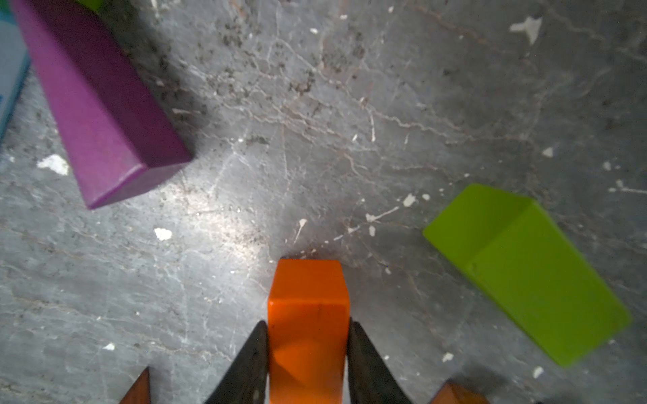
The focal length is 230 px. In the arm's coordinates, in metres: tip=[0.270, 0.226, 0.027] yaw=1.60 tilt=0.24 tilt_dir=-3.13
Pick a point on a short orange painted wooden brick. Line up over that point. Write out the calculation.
Short orange painted wooden brick: at (308, 293)
Spot straight below the gripper: (313, 331)
Gap right in the picture ≈ -0.002 m
Gap up in the picture ≈ 0.022 m
Picture right, in the arm's axes = (cos(yaw), sin(yaw)) = (cos(1.60), sin(1.60)) = (-0.029, 1.000)
Picture up, in the arm's axes = (-sin(yaw), cos(yaw)) = (-1.000, -0.029)
Move = gap right * picture right + gap up * picture up = -0.002 * (-0.029, 1.000) + 0.022 * (-1.000, -0.029) = (-0.022, -0.003) m
Goal = tip + move = (0.270, 0.226) + (-0.022, -0.003) = (0.248, 0.223) m
Length of the move = sqrt((-0.022)^2 + (-0.003)^2) = 0.022 m
Lined up to begin with (within 0.02 m)? 0.022 >= 0.02, so no
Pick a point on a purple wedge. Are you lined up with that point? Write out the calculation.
Purple wedge: at (105, 105)
Spot straight below the gripper: (313, 331)
Gap right in the picture ≈ -0.063 m
Gap up in the picture ≈ 0.081 m
Picture right, in the arm's axes = (cos(yaw), sin(yaw)) = (cos(1.60), sin(1.60)) = (-0.029, 1.000)
Picture up, in the arm's axes = (-sin(yaw), cos(yaw)) = (-1.000, -0.029)
Move = gap right * picture right + gap up * picture up = -0.063 * (-0.029, 1.000) + 0.081 * (-1.000, -0.029) = (-0.079, -0.065) m
Goal = tip + move = (0.270, 0.226) + (-0.079, -0.065) = (0.191, 0.161) m
Length of the move = sqrt((-0.079)^2 + (-0.065)^2) = 0.102 m
Lined up (within 0.02 m)? 0.102 >= 0.02, so no
